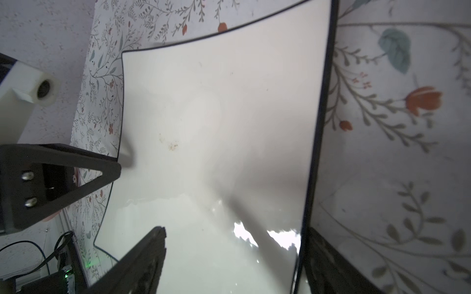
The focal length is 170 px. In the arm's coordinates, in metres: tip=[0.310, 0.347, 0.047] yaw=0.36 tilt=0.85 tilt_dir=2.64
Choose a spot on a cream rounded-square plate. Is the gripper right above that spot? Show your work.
Cream rounded-square plate: at (223, 95)
Spot straight below the gripper: (254, 223)
Offset right in the picture ~ -0.021 m
Offset up in the picture ~ 0.091 m
Picture right, in the arm's axes = (cos(yaw), sin(yaw)) = (cos(0.36), sin(0.36)) = (0.936, 0.352)
Picture up, in the arm's axes = (-sin(yaw), cos(yaw)) = (-0.352, 0.936)
Move = offset right * picture right + offset up * picture up = -0.021 * (0.936, 0.352) + 0.091 * (-0.352, 0.936) = (-0.052, 0.078) m
New position = tip + move = (0.310, 0.347) + (-0.052, 0.078) = (0.258, 0.425) m
Length of the move = sqrt((-0.052)**2 + 0.078**2) = 0.094 m
Lined up (within 0.02 m)? 0.094 >= 0.02, so no
